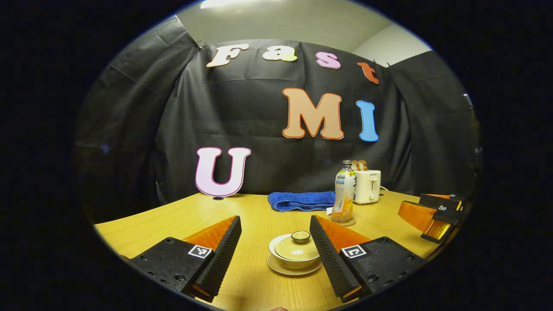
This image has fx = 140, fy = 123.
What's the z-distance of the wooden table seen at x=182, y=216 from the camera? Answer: I'd estimate 32.3 centimetres.
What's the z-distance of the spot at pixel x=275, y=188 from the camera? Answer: I'd estimate 69.5 centimetres.
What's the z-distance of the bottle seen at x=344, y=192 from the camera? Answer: I'd estimate 31.3 centimetres.
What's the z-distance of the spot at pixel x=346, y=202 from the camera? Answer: I'd estimate 31.1 centimetres.
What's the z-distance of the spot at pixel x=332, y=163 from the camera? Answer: I'd estimate 69.1 centimetres.
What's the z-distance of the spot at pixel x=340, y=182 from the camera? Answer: I'd estimate 32.3 centimetres.
